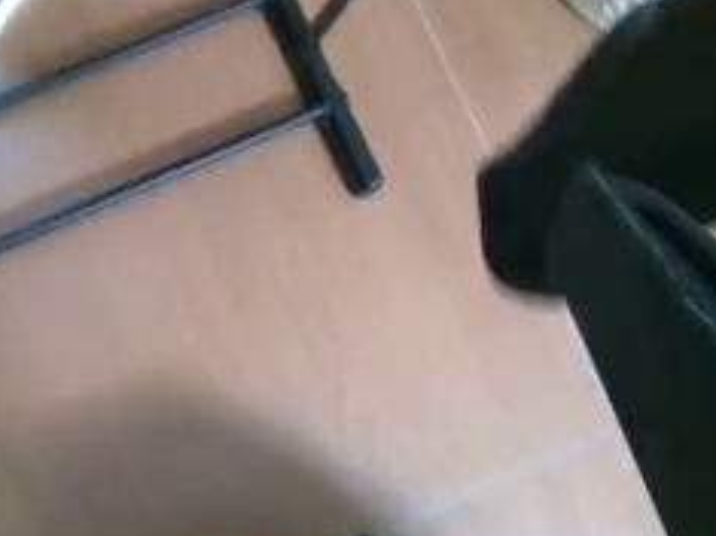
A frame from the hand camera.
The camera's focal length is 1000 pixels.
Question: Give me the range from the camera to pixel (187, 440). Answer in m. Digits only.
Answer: 1.19

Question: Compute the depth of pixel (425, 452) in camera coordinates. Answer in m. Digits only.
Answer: 1.28

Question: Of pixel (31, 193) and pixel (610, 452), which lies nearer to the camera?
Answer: pixel (31, 193)

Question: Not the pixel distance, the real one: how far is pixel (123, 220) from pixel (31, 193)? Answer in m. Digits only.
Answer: 0.12

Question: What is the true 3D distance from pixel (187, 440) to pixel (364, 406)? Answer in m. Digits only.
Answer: 0.22

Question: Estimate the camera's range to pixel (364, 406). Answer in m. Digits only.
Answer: 1.26

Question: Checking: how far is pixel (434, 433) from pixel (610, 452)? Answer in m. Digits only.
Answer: 0.23

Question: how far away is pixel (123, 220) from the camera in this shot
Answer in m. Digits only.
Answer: 1.20

